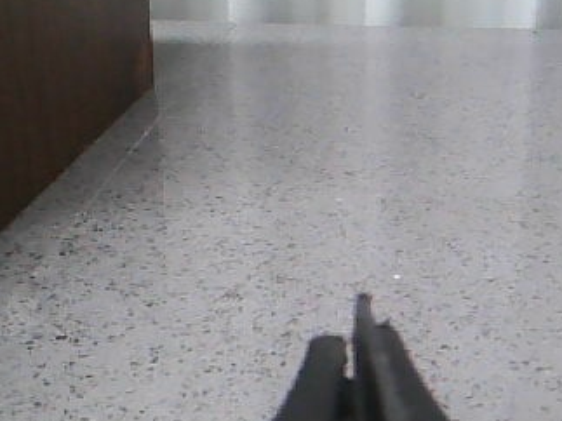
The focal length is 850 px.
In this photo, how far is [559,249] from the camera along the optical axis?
36.7 cm

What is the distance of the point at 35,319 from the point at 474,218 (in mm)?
196

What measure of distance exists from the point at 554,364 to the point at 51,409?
165 mm

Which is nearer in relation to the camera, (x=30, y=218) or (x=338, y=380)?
(x=338, y=380)

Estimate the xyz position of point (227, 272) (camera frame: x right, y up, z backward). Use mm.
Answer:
(-22, -25, -355)

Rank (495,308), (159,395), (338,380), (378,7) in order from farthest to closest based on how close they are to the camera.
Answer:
1. (378,7)
2. (495,308)
3. (159,395)
4. (338,380)

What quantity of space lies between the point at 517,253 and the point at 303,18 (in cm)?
46.5

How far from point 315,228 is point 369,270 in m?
0.04

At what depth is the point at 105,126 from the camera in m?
0.51

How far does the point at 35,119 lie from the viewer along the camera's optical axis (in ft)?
1.37

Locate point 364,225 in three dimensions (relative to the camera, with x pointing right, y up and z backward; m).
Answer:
(0.038, -0.007, -0.392)

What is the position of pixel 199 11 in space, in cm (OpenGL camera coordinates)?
(-7.5, 18.4, -78.9)

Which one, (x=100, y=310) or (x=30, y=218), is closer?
(x=100, y=310)

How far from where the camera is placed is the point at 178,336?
0.31 meters

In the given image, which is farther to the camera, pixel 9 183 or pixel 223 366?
pixel 9 183

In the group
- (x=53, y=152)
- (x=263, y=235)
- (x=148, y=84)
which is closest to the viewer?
(x=263, y=235)

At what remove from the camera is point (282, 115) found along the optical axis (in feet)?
1.76

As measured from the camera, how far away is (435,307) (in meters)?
0.33

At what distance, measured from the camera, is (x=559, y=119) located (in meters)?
0.52

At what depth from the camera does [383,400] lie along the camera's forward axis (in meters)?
0.09

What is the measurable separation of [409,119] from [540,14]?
0.969 ft

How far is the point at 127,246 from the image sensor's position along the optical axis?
0.38 metres

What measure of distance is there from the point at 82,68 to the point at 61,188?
7.4 cm
